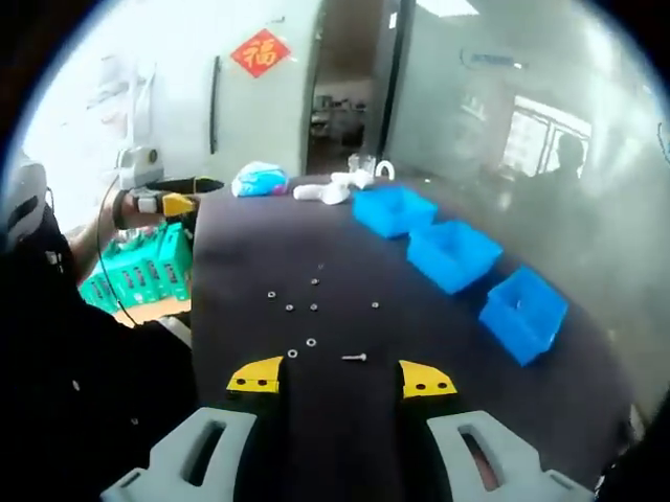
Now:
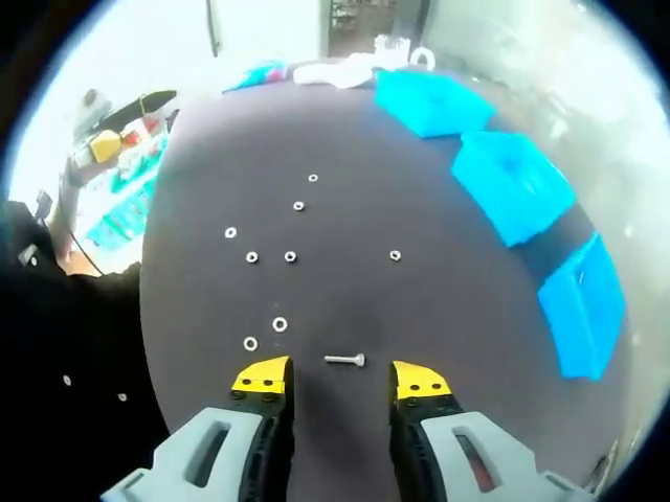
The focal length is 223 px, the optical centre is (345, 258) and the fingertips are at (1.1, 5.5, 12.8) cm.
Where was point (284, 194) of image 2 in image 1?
[301, 274]
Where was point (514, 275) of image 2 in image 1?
[458, 311]
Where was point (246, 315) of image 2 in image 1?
[287, 339]
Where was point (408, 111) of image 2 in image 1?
[376, 220]
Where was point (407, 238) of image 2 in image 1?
[383, 296]
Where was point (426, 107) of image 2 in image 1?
[388, 216]
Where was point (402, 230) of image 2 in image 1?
[378, 292]
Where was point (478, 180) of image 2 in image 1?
[424, 259]
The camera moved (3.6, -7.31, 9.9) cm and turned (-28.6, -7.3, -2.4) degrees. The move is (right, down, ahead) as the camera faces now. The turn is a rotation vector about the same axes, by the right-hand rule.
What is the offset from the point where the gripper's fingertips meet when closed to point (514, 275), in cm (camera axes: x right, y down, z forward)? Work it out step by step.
Same point in image 1: (458, 311)
Lens distortion: too large to triangulate
Depth ≈ 15.9 cm
Right of the camera ≈ 15.3 cm
Down from the camera ≈ 1.6 cm
From the fingertips = (right, down, depth) - fingertips = (15.3, 1.6, 15.9) - (1.1, 5.5, 12.8) = (14.2, -3.9, 3.1) cm
Is that point where the fingertips would close? no
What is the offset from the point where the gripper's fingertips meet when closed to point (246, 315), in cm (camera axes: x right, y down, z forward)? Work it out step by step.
Same point in image 1: (287, 339)
Lens distortion: small
Without the rotation = (287, 339) rotated by (28.6, 7.3, 2.4) degrees = (318, 222)
Parallax in y = 222 - 315 = -93 px
Pixels from centre = 222 - 258 = -36 px
Depth = (focal length · move down - pixels from centre · move ahead) / parallax = (223 · (-7.31) - (-36) · 9.9) / (-93) = (-1630.13 - (-356.4)) / (-93) = -1273.73 / (-93) = 13.7 cm
Right of the camera ≈ -6.8 cm
Down from the camera ≈ 3.9 cm
From the fingertips = (right, down, depth) - fingertips = (-6.8, 3.9, 13.7) - (1.1, 5.5, 12.8) = (-7.9, -1.6, 0.9) cm
Is that point where the fingertips would close? no
